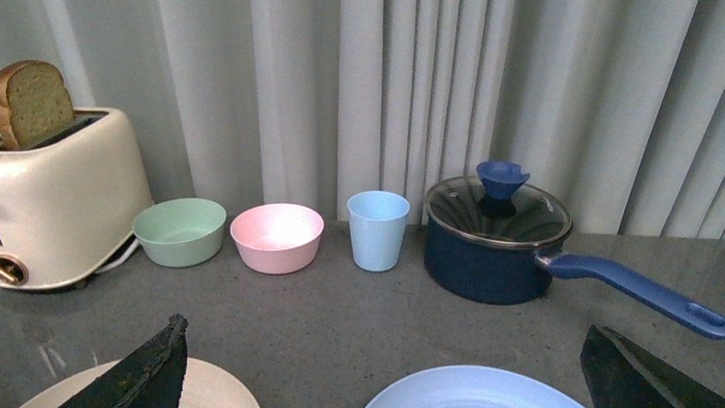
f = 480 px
1. How much does the wrist need to advance for the fingertips to be even with the blue saucepan in centimetres?
37 centimeters
